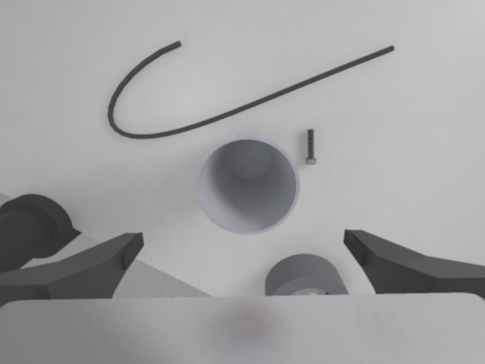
[INFO] the cup distance (gripper tips): 18.2 centimetres
[INFO] gripper lateral delta to point (211, 214): left by 2.8 centimetres
[INFO] the bolt target offset from the gripper tips: right by 8.2 centimetres, up by 1.4 centimetres and forward by 18.7 centimetres
[INFO] point (41, 48) L/R of the jaws: left
